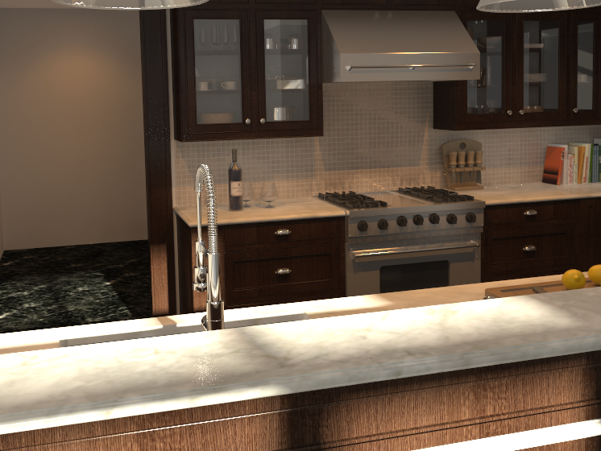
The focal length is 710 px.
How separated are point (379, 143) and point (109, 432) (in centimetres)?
388

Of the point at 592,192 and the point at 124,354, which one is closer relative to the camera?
the point at 124,354

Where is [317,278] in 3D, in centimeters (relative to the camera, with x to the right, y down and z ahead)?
(10, 31, 430)

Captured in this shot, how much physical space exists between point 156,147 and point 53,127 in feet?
11.8

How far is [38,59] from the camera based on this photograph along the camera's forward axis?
290 inches

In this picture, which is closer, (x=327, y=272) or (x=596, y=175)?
(x=327, y=272)

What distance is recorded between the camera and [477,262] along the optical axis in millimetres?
4596

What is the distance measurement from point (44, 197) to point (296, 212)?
438cm

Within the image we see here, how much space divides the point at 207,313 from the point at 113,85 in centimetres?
644

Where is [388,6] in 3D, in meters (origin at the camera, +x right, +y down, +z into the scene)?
(0.57, -1.40, 4.46)

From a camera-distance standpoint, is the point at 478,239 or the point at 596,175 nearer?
the point at 478,239

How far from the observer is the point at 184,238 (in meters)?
4.31

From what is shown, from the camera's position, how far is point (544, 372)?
1.53 metres

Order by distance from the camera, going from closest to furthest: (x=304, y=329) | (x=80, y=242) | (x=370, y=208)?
(x=304, y=329) < (x=370, y=208) < (x=80, y=242)

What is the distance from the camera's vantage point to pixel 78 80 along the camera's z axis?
7.53 meters

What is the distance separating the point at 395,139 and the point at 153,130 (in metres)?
1.68

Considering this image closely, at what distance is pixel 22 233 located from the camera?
25.0 ft

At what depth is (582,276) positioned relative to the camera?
243 centimetres

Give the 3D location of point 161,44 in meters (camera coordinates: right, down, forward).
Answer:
(-0.87, -1.13, 4.34)

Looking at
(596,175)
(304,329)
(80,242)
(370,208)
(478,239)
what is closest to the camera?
(304,329)

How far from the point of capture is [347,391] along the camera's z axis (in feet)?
4.56

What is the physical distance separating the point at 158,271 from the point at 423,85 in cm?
222

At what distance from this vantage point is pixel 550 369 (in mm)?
1529
